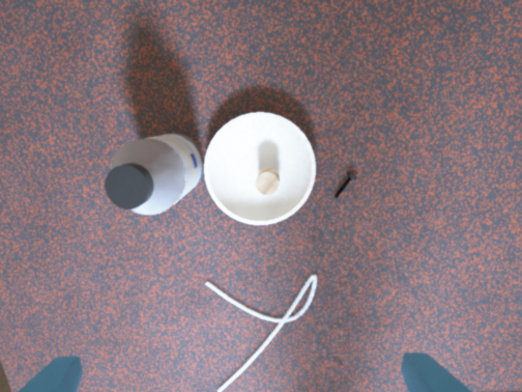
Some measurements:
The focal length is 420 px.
Question: Looking at this frame, how far are the fingertips from the bolt? Measure in centimetres. Tell me briefly.
Answer: 30.4 centimeters from the fingertips.

Question: How far should the hand move laterally to line up with the bowl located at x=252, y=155? Measure in centimetres. Tell me briefly.
Answer: Maybe 1.3 centimeters to the right.

Question: Measured only along the gripper's pointing direction, how far away from the fingertips is the bowl? Measure in centimetres. Tell me briefly.
Answer: Close to 29.9 centimeters.

